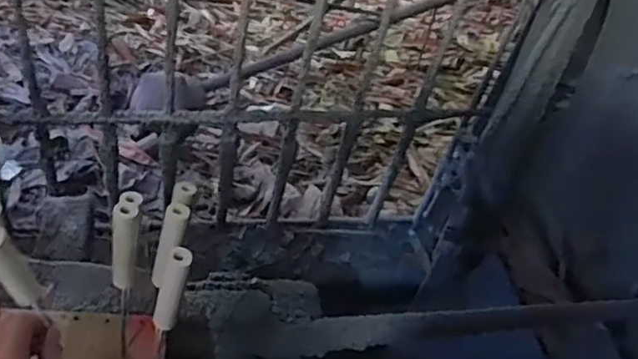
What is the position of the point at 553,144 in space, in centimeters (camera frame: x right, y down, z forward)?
(35.9, -5.6, 107.7)

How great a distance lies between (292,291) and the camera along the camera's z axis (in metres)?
0.828

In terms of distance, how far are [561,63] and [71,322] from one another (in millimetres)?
736

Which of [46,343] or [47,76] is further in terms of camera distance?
[47,76]

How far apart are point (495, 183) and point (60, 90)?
1.909 metres

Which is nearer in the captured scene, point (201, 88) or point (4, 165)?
point (4, 165)

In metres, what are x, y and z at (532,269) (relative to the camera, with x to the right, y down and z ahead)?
(0.346, 0.148, 1.143)

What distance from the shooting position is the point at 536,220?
3.700 ft

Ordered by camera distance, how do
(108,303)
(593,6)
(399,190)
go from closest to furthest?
1. (108,303)
2. (593,6)
3. (399,190)

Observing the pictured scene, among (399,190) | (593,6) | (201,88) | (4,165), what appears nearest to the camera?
(593,6)

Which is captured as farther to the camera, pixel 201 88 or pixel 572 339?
pixel 201 88

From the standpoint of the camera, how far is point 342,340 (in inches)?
30.76

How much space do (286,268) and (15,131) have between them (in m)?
1.325

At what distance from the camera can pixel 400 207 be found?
2602 millimetres

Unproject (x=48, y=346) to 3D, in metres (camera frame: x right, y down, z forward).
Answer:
(-0.220, 0.137, 0.493)

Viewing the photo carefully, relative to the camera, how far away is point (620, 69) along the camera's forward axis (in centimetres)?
92.4

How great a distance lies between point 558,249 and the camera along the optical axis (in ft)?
3.535

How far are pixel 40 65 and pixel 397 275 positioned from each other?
1.878 metres

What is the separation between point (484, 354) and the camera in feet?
3.569

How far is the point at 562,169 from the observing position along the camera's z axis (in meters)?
1.060

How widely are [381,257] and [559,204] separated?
409 mm

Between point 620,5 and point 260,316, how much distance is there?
618mm

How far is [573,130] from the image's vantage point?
1033 mm
